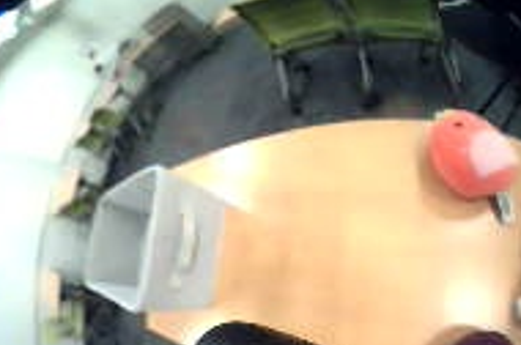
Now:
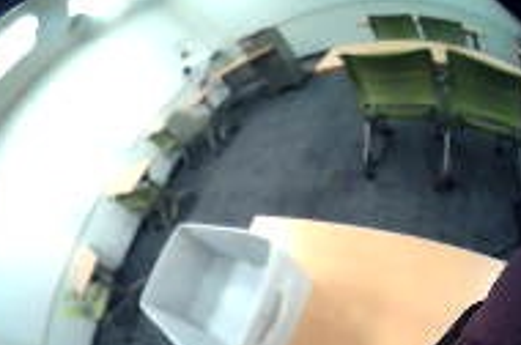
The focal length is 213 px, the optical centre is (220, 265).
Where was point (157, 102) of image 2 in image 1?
[76, 108]
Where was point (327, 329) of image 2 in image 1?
[253, 244]
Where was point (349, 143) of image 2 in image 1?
[270, 87]
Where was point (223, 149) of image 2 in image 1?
[151, 131]
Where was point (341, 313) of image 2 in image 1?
[261, 224]
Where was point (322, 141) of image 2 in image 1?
[242, 94]
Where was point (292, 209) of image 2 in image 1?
hidden
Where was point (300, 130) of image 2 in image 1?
[219, 90]
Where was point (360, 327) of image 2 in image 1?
[283, 229]
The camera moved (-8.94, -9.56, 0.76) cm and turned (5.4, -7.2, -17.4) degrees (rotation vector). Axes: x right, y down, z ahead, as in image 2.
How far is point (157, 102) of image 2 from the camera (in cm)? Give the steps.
Same point in image 1: (76, 108)
Lens distortion: too large to triangulate
Estimated depth ≈ 273.3 cm
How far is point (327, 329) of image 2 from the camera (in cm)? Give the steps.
Same point in image 1: (253, 244)
Lens distortion: too large to triangulate
Estimated depth ≈ 35.5 cm
